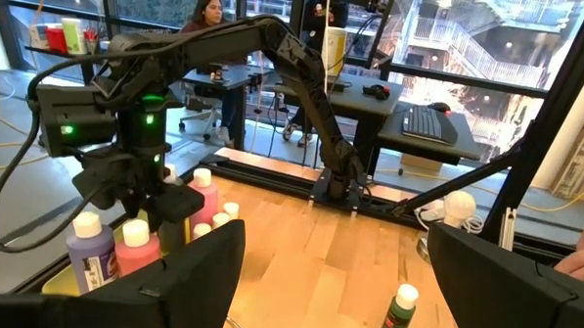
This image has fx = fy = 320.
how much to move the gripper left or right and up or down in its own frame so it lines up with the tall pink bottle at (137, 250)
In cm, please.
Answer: 21.3 centimetres left, then 15.2 centimetres down.
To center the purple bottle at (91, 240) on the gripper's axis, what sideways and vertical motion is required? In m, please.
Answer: 0.272 metres left, then 0.144 metres down.
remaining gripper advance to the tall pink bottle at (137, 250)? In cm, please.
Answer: 22.7 centimetres.
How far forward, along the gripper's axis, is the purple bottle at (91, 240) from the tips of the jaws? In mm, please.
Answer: 235 millimetres.
